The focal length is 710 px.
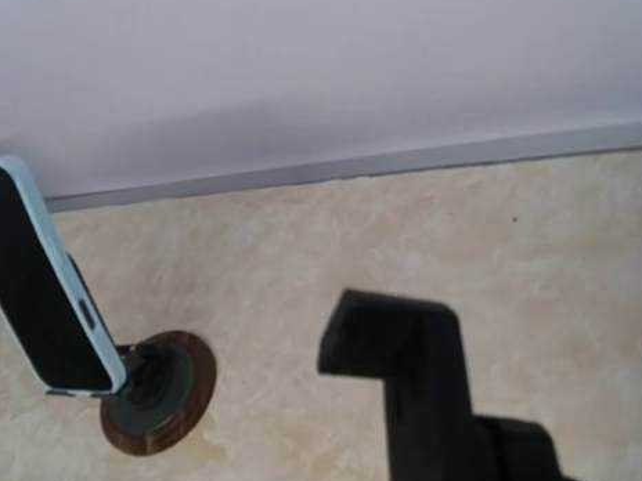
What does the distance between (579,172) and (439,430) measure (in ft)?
1.14

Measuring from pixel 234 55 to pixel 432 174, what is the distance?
0.17 meters

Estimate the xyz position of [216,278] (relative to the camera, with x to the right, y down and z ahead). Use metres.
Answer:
(-0.078, 0.028, 0.522)

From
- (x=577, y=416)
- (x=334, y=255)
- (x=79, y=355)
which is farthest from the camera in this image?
(x=334, y=255)

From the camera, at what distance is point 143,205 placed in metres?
0.63

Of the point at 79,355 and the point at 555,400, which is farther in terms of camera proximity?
the point at 79,355

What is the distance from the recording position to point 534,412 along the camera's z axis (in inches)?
13.79

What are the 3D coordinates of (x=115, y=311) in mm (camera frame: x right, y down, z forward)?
(-164, 57, 550)

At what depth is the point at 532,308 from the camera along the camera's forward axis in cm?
38.9

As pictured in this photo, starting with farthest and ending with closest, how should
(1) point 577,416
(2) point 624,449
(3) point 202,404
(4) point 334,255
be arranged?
1. (4) point 334,255
2. (3) point 202,404
3. (1) point 577,416
4. (2) point 624,449

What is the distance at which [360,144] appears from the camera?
55.1 cm

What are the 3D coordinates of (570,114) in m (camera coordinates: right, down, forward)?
(0.173, -0.087, 0.470)

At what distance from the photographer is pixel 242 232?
54.2 centimetres

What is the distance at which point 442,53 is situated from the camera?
18.09 inches

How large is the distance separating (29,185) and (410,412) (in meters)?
0.28

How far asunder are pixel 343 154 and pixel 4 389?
34.3 cm

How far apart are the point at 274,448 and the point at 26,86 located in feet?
1.33

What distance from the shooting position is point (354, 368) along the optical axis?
0.15m

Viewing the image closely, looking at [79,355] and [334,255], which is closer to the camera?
[79,355]

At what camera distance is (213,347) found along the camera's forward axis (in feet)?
1.57

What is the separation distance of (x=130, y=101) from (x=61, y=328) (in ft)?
0.84

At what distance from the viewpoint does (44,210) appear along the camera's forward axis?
0.36m

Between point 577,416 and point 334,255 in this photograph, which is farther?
point 334,255
